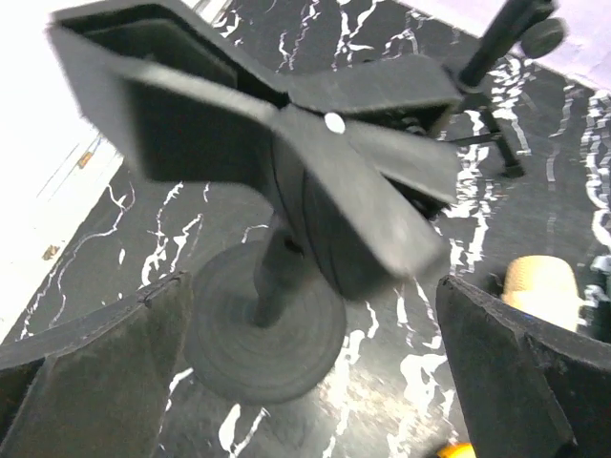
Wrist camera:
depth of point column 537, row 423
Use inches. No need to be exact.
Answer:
The depth is 3 in.
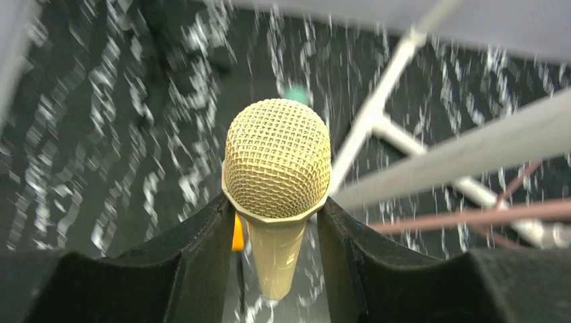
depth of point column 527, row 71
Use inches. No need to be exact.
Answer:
The depth is 25 in.
